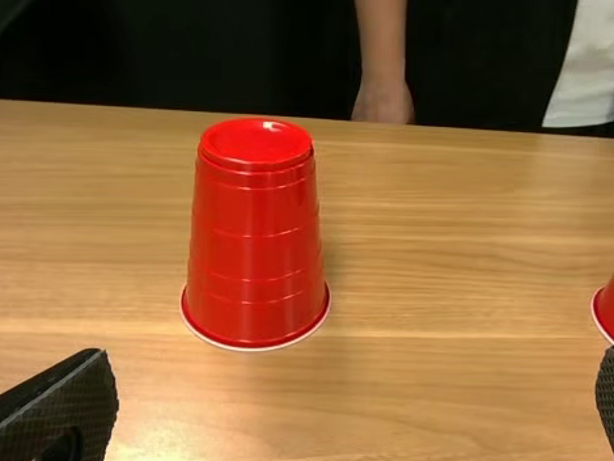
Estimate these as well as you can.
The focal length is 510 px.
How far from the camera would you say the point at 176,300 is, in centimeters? ~34.1 cm
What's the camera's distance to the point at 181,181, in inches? ~18.5 in
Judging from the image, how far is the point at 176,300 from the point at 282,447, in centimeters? ~12.6 cm
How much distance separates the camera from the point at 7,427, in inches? ~2.6 in
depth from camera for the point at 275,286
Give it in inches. ~11.6 in
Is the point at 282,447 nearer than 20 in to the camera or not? yes
